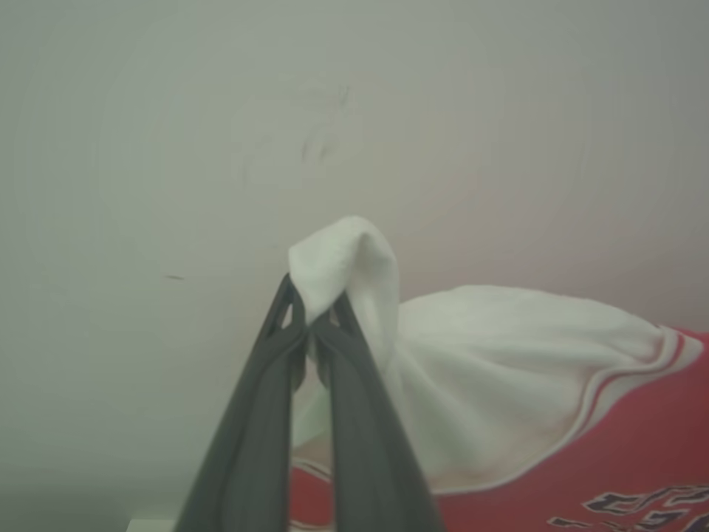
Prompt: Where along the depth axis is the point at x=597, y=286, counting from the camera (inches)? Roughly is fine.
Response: 11 inches

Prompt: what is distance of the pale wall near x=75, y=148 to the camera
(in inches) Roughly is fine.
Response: 10 inches

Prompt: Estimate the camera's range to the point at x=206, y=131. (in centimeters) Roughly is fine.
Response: 24 centimeters

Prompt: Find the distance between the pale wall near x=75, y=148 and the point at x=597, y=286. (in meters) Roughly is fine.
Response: 0.41 meters

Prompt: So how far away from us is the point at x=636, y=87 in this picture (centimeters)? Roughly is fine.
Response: 23 centimeters

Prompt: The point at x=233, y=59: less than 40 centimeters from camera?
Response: yes

